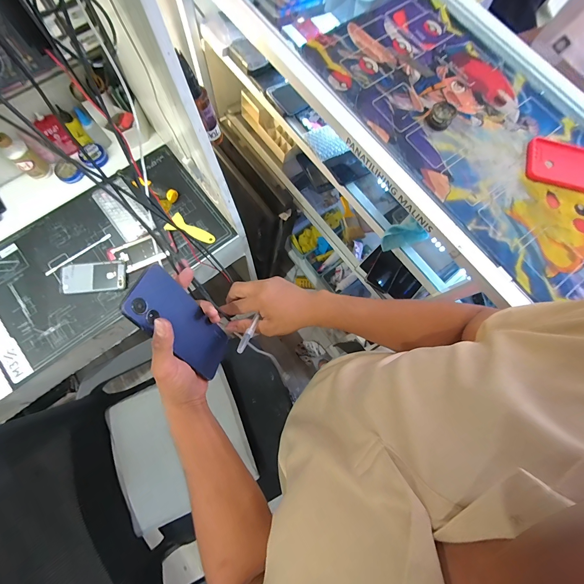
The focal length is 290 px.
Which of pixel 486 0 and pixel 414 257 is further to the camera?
pixel 486 0

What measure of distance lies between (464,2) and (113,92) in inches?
29.55

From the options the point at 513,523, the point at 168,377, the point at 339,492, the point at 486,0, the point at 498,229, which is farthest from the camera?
the point at 486,0

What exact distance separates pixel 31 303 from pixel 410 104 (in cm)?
89.0

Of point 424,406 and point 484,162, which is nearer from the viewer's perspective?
point 424,406

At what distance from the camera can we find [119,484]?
744 mm

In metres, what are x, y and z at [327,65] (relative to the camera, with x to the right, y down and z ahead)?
(0.061, -0.388, 0.494)

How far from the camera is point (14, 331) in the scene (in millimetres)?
643

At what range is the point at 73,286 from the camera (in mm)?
672

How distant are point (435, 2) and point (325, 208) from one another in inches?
29.12

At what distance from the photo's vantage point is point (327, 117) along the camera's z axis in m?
0.493

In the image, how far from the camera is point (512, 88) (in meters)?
0.501

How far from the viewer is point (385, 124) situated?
0.476 meters

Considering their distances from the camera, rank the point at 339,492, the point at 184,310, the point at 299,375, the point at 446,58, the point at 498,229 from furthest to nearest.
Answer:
the point at 299,375 > the point at 446,58 > the point at 498,229 > the point at 184,310 > the point at 339,492

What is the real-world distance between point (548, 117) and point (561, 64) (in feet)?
0.590

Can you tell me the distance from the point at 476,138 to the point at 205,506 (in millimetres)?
666

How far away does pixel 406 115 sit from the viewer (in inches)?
19.03

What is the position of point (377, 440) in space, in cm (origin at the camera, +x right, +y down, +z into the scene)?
(6.4, 11.0, 21.4)

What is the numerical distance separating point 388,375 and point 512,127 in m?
0.512

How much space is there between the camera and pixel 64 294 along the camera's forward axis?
66.8cm

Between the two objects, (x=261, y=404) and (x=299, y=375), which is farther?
(x=299, y=375)

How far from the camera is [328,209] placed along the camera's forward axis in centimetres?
125.1

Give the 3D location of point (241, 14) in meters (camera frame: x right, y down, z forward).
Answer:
(-0.092, -0.505, 0.524)
